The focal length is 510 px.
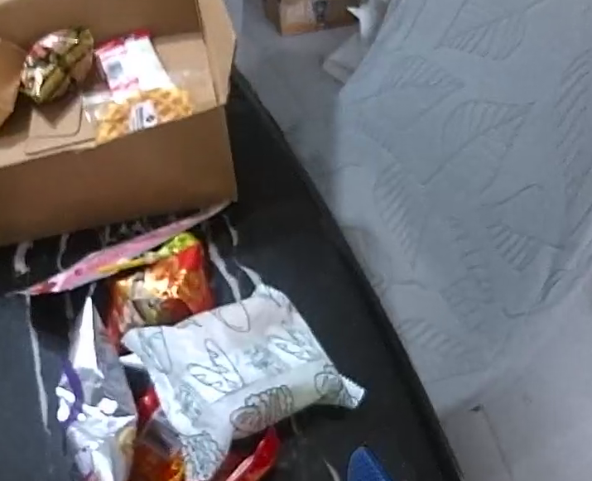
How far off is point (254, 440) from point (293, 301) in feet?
0.324

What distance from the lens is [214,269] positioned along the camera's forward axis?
0.322 m

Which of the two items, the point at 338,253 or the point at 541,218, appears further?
the point at 541,218

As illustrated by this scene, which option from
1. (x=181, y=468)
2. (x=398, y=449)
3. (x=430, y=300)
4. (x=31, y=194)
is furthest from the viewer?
(x=430, y=300)

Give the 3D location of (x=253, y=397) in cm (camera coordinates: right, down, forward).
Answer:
(-1.8, 7.1, 22.3)

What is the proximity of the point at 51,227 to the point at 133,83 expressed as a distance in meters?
0.158

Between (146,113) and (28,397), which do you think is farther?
(146,113)

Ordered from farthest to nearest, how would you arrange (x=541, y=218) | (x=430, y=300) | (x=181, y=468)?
1. (x=430, y=300)
2. (x=541, y=218)
3. (x=181, y=468)

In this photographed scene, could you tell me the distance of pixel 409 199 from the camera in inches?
24.73

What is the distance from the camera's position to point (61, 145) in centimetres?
38.7

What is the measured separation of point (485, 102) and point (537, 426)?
2.455 feet

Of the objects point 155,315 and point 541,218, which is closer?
point 155,315

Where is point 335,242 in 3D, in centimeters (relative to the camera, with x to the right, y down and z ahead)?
(2.6, 0.1, 33.8)

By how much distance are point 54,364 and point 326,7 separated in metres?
1.663

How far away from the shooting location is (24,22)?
41.1cm

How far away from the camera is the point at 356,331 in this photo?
0.984 ft

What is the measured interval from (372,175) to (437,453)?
453mm

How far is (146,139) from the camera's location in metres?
0.281

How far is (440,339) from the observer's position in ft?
1.874

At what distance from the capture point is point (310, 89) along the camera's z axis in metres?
1.559

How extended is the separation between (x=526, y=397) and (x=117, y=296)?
3.250 ft

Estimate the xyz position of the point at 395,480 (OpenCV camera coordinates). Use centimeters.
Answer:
(2.3, 4.9, 9.7)

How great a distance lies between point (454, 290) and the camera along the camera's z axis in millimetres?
579
